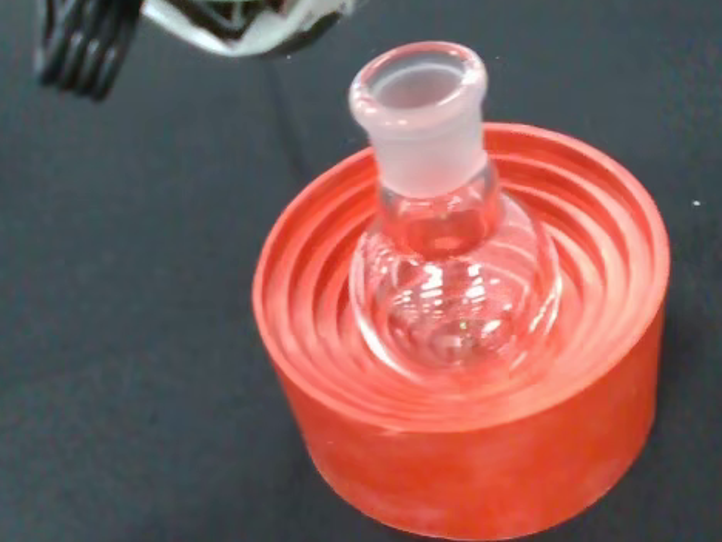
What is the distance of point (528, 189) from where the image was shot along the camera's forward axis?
237 mm

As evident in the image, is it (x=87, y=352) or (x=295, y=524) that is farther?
(x=87, y=352)

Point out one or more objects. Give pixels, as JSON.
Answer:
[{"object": "small clear glass round-bottom flask", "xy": [446, 257]}]

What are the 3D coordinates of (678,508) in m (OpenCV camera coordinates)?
(0.073, 0.055, 0.217)

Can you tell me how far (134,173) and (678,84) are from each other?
190 millimetres

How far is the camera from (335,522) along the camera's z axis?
230 mm

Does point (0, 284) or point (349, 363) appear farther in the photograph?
point (0, 284)

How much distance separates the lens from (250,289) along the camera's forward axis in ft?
0.953

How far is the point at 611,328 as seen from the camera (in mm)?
201

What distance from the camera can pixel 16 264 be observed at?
31.8cm

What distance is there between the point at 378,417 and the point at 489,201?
0.168 ft

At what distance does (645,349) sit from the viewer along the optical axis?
19.7 centimetres

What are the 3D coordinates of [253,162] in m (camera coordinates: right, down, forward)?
(-0.038, -0.038, 0.332)

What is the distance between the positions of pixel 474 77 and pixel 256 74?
20.2cm

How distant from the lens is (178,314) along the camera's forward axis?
289mm

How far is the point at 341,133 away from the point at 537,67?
0.242 ft

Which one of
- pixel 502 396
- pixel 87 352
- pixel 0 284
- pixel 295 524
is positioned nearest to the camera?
pixel 502 396

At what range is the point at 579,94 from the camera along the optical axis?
325 mm
